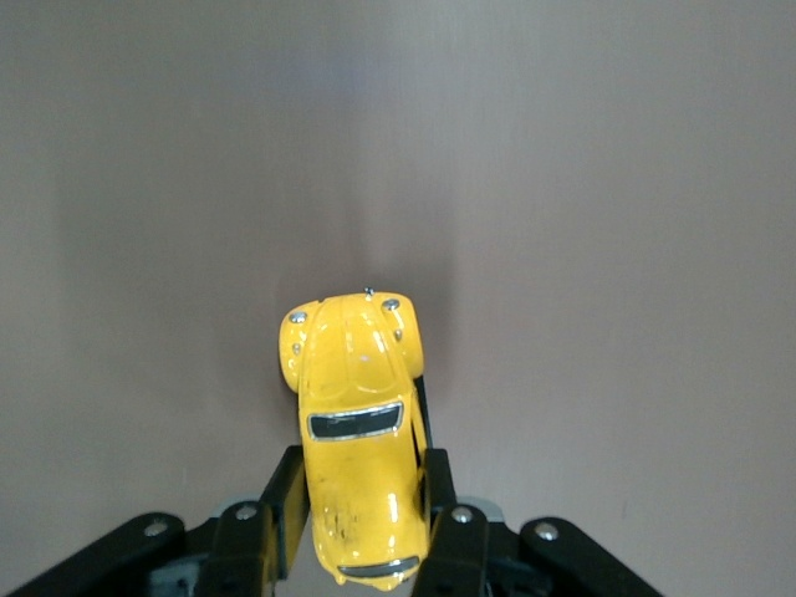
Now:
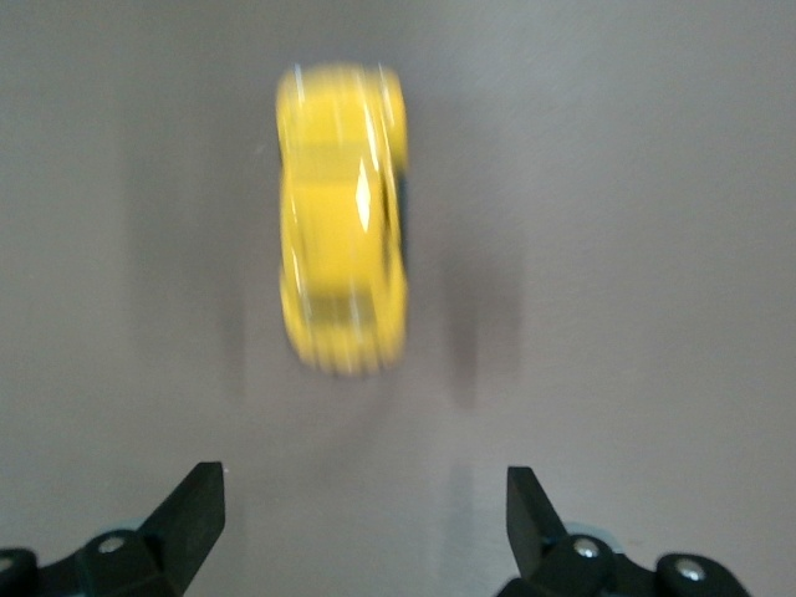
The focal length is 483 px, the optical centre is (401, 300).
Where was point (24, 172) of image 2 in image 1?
out of view
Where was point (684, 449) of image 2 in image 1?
[672, 409]
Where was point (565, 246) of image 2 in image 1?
[544, 202]
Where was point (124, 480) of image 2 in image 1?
[59, 499]
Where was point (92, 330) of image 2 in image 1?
[1, 327]
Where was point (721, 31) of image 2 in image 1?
out of view
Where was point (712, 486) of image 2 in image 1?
[700, 445]
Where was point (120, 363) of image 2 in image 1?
[40, 364]
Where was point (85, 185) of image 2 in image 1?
out of view
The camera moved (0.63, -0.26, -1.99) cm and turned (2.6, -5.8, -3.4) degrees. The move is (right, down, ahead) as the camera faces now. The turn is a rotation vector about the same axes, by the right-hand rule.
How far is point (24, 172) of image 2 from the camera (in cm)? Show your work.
Match in image 1: out of view, so can't triangulate
Estimated depth ≈ 19.7 cm
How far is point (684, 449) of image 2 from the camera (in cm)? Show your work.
Match in image 1: (672, 409)
Lens distortion: small
Without the rotation = (672, 409) rotated by (-2.6, 5.8, 3.4) degrees = (736, 459)
Disparity in x = 736 - 684 = 52 px
Pixels from centre = 736 - 401 = 335 px
Depth = (focal length · move right - pixels from centre · move ahead) / disparity = (483 · 0.63 - 335 · (-1.99)) / 52 = (304.29 - (-666.65)) / 52 = 970.94 / 52 = 18.7 cm
